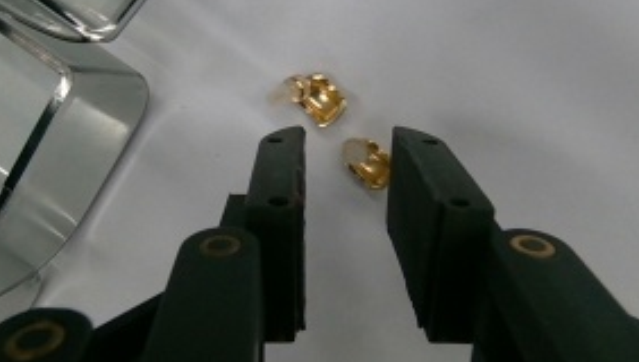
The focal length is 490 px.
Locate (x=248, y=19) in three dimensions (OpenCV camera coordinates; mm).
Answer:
(-18, -41, 122)

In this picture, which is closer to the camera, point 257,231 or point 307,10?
point 257,231

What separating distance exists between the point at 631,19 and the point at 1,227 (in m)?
0.14

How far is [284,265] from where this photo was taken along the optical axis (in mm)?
74

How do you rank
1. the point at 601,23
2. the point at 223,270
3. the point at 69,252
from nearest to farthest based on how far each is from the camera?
the point at 223,270 → the point at 601,23 → the point at 69,252

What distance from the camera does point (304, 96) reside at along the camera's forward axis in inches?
4.79

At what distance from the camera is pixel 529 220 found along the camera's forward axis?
127 mm

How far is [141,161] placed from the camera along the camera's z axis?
131 millimetres

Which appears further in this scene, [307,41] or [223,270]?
[307,41]

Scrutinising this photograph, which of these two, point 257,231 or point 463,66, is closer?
point 257,231

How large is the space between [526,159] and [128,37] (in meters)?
0.11

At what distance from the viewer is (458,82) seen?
121 millimetres

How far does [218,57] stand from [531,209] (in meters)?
0.09

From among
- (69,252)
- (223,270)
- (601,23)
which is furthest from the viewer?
(69,252)

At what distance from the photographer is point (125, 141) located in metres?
0.13

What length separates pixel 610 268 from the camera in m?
0.13

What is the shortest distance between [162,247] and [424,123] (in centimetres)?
7.8

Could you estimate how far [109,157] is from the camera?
130mm

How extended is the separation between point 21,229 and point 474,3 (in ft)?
0.40

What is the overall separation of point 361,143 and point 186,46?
5.1 cm

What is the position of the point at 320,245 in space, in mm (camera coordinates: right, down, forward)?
(0, 17, 132)

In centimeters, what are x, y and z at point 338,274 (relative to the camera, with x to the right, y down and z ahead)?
(0.5, 2.5, 13.3)

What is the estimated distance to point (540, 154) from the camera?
0.12m
